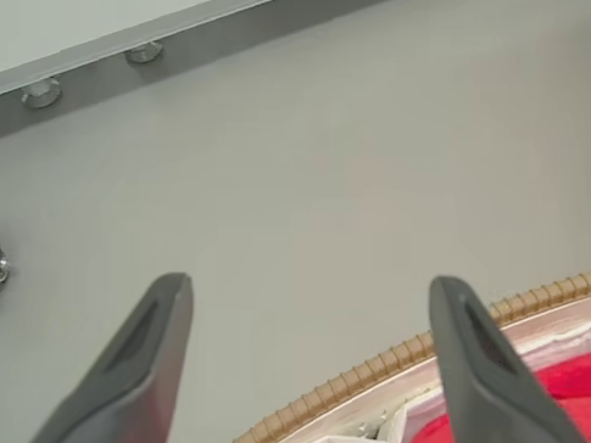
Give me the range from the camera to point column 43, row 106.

0.591 m.

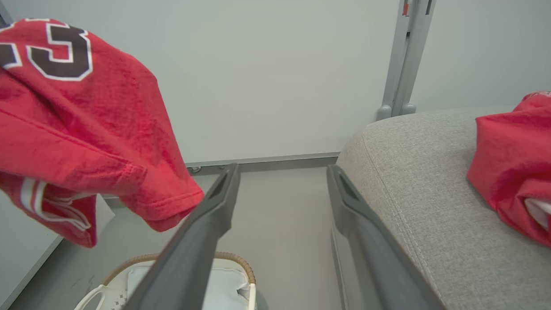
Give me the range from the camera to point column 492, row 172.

0.194 m.

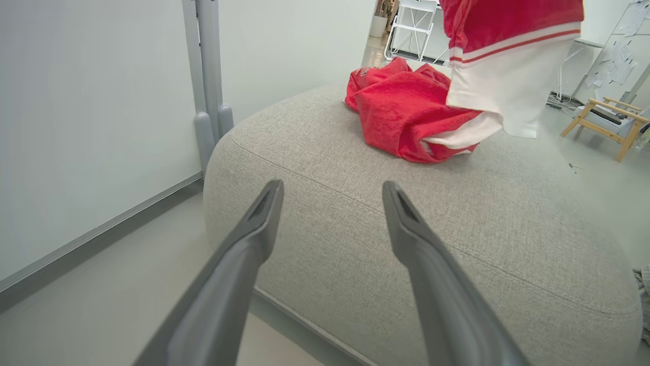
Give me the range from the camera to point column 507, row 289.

0.226 m.

